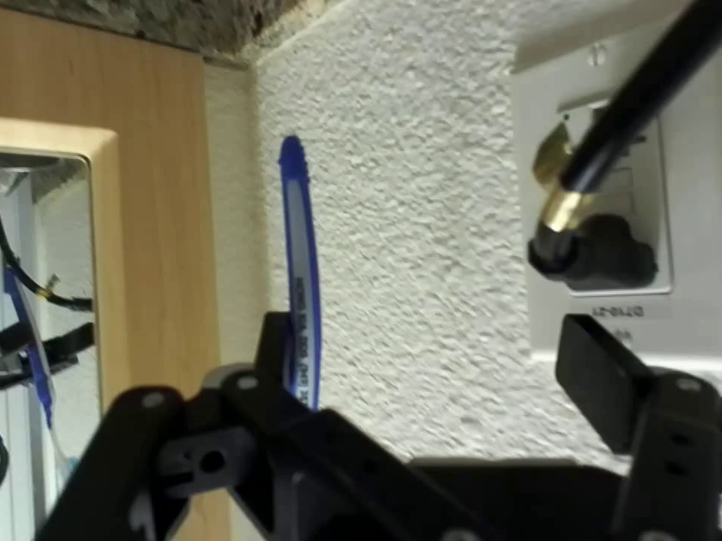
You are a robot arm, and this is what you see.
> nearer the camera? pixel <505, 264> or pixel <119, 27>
pixel <505, 264>
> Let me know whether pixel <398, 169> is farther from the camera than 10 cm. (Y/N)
Y
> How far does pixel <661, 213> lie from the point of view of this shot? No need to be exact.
around 19 cm
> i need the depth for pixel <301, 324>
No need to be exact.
around 15 cm
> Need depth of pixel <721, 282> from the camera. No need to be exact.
around 18 cm
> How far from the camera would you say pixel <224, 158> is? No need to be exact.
around 35 cm
